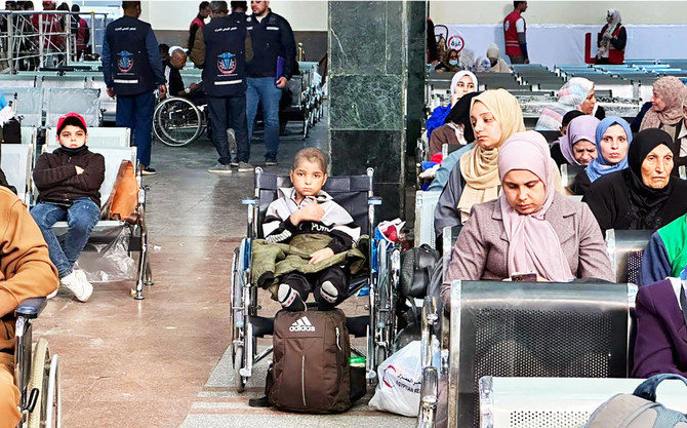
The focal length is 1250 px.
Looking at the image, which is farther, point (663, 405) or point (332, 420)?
point (332, 420)

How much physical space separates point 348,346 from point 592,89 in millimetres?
4903

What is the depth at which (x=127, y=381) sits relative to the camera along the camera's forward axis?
6180 mm

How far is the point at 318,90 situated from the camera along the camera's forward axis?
19.2 m

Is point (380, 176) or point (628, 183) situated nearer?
point (628, 183)

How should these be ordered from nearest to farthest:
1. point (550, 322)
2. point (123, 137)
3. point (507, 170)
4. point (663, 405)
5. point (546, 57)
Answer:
point (663, 405), point (550, 322), point (507, 170), point (123, 137), point (546, 57)

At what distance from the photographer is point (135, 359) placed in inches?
259

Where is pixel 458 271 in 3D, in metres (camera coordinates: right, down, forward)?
(0.43, 0.21, 4.61)

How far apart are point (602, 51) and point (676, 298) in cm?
2330

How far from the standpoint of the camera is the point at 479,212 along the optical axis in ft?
15.4

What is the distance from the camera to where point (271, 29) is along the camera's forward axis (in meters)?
14.1

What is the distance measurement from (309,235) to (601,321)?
2.71 metres

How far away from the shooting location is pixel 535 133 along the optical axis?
15.9 feet

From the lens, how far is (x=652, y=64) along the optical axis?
2216 centimetres

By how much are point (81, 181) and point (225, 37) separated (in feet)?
18.3

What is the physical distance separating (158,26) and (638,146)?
23.9 metres

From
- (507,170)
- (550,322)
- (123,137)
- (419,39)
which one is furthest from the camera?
(419,39)

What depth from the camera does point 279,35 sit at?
14.0 meters

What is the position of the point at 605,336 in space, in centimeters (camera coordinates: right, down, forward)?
(78, 36, 372)

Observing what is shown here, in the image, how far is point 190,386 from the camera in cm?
612

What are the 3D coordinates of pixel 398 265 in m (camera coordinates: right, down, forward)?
(0.26, 0.24, 5.80)

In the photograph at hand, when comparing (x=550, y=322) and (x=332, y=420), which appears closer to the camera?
(x=550, y=322)

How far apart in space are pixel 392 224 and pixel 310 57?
2145 centimetres
